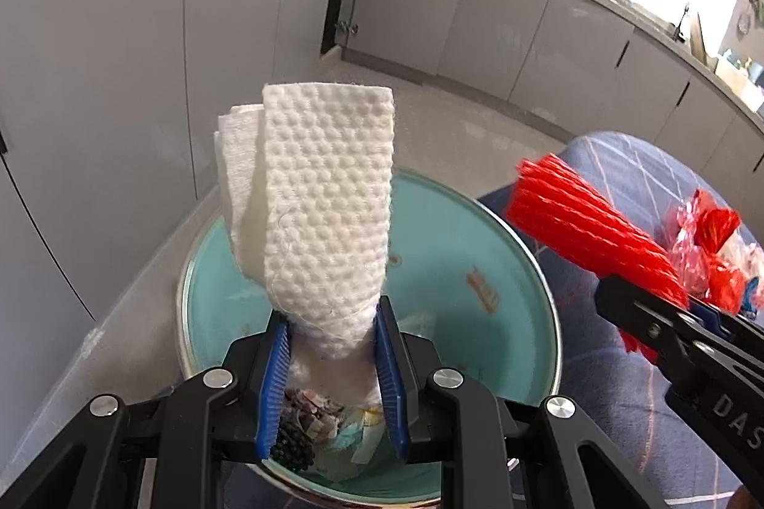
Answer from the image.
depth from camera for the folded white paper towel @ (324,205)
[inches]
3.8 in
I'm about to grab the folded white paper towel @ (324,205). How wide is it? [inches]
1.7 in
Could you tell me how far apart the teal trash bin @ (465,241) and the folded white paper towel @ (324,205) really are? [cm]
20.0 cm
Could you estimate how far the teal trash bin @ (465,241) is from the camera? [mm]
269 mm
